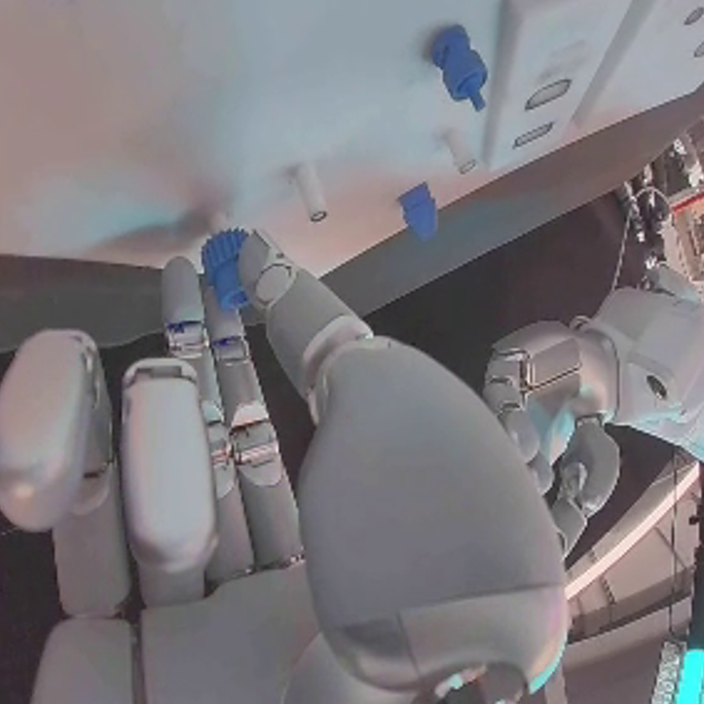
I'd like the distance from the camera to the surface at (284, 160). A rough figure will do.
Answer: 0.12 m.
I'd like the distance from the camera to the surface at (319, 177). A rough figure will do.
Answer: 0.14 m.
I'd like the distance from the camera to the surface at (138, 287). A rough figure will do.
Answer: 0.16 m.
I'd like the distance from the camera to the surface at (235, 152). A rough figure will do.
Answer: 0.10 m.
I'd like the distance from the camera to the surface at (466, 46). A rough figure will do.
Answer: 0.09 m.
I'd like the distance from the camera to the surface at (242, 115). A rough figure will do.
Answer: 0.09 m.
